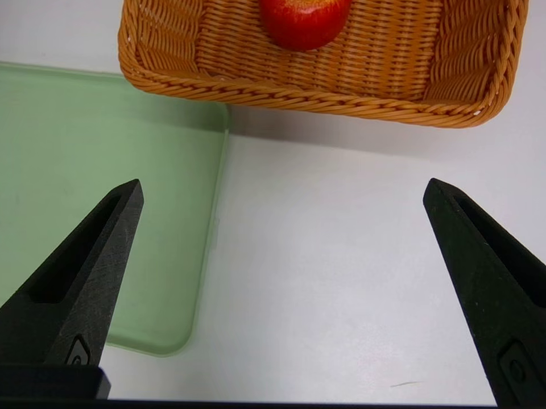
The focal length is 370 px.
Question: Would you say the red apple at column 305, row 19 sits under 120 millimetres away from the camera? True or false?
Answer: False

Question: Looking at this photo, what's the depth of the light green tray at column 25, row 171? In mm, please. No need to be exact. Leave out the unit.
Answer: 380

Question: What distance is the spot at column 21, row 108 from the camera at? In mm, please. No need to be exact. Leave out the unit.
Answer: 385

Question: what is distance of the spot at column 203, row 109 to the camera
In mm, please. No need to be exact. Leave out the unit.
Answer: 369

